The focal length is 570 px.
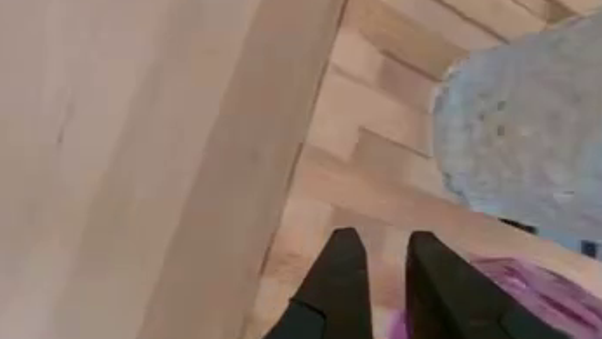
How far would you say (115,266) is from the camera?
308 mm

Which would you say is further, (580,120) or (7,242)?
(7,242)

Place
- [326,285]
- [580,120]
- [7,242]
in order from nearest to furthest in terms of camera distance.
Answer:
[326,285]
[580,120]
[7,242]

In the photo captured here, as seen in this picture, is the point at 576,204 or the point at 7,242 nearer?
the point at 576,204

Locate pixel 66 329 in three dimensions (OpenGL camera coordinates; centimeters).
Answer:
(-12.1, -8.3, -29.7)

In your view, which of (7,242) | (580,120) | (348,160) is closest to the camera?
(580,120)

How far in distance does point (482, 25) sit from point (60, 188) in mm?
220

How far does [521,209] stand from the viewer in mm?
171

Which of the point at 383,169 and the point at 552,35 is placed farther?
the point at 383,169

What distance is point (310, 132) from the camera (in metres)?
0.176

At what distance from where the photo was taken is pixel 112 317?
307 mm

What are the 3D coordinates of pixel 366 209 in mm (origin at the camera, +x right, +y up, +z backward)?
(22, -13, -183)

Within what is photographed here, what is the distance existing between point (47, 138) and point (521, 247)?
233 millimetres

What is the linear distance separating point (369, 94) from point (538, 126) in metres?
0.056

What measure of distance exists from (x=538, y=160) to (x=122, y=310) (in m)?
0.239

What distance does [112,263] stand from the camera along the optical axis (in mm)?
307

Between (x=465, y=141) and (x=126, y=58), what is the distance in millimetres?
204

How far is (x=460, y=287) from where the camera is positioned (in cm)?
7.8

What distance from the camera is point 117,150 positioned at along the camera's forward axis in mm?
308

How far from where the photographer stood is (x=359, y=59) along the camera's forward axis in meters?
0.183

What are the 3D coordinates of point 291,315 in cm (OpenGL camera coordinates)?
(-0.1, -1.8, -7.0)

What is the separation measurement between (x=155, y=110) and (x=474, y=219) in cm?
19.1

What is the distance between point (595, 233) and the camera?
0.501 feet
